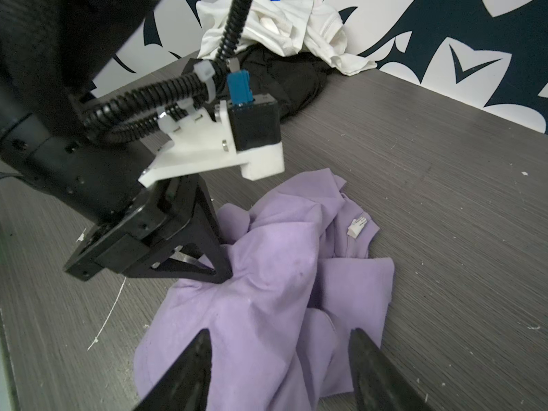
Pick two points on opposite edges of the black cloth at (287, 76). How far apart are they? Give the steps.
Actual size ≈ 16.9 cm
Edge pixels: (252, 45), (313, 99)
Size in pixels = √((313 - 252)² + (99 - 45)²) = 81 px
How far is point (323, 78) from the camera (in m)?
0.46
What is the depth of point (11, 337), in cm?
25.0
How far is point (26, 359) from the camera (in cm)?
23.8
